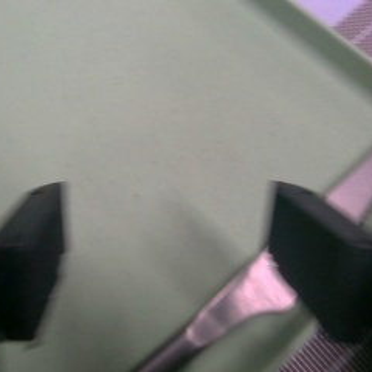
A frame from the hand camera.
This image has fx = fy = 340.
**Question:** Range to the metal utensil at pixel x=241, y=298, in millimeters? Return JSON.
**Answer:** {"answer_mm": 138}

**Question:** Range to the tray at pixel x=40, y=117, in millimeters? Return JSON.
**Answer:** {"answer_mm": 154}

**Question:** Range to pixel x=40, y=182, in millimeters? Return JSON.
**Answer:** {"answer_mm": 145}

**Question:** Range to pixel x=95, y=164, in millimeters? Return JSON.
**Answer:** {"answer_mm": 149}

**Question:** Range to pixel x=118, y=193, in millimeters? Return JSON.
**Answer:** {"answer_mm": 146}

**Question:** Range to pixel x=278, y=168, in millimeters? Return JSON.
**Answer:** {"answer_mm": 154}

